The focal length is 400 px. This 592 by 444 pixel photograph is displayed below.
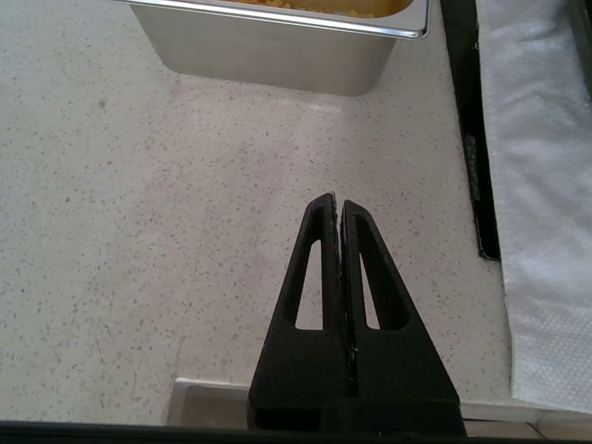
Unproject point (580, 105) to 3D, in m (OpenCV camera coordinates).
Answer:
(0.260, -0.107, 0.365)

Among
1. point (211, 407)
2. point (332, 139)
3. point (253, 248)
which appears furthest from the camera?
point (332, 139)

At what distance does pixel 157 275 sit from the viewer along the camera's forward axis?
30.6cm

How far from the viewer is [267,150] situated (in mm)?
360

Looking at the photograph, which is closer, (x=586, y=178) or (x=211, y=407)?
(x=211, y=407)

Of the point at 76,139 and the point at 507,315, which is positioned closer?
the point at 507,315

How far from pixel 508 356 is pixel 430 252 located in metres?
0.09

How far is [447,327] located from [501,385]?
4.9 centimetres

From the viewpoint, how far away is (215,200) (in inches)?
13.24

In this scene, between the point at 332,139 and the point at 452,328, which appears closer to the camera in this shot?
the point at 452,328

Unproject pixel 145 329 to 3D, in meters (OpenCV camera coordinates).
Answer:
(-0.109, 0.078, 0.287)

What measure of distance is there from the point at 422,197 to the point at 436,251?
0.161 ft

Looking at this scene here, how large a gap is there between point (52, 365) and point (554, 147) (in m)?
0.43

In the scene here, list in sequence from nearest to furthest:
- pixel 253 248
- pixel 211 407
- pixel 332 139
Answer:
pixel 211 407 < pixel 253 248 < pixel 332 139

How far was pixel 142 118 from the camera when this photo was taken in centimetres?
37.8

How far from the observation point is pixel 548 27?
41.0cm

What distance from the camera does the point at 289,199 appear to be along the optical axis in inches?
13.21

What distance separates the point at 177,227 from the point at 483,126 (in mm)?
288

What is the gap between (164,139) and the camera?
0.37 m

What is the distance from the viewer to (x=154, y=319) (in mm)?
291

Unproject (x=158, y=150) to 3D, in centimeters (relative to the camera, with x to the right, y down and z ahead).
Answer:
(-12.4, -6.4, 36.1)

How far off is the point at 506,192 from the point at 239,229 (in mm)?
220

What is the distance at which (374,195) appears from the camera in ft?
1.10
